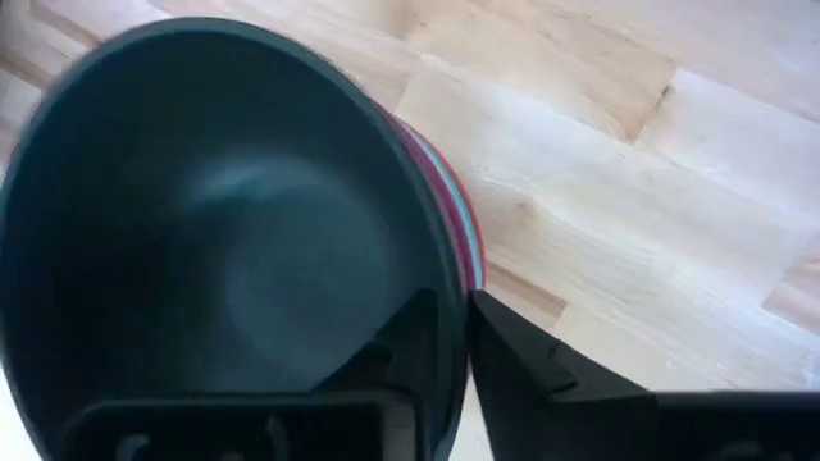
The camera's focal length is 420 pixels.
[request] aim check on the black bowl at (223, 237), tolerance 4 cm
Reply YES or NO.
[reply] NO
[request] After going 2 cm forward, am I still short of the black bowl at (223, 237)? Reply YES or NO.
[reply] YES
